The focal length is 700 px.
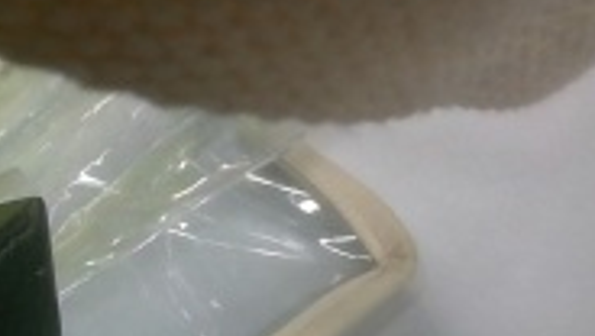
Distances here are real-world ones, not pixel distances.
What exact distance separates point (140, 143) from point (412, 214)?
0.07 metres

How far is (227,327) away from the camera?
5.93 inches

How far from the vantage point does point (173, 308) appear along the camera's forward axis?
0.498 ft

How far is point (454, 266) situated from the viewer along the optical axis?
181mm

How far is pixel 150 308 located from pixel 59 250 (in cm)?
2.4

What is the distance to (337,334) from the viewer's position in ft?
0.48

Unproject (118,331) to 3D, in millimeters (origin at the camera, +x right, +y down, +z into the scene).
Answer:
(-37, 34, 146)

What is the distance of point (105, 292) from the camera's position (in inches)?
5.94

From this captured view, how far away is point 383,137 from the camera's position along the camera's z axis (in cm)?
21.1

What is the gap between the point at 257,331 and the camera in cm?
15.1

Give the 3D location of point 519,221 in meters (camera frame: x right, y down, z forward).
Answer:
(0.062, 0.015, 0.197)

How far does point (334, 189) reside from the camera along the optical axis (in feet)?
0.57

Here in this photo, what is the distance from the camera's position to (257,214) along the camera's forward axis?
0.17 meters

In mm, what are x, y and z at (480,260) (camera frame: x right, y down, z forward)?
(48, 24, 184)
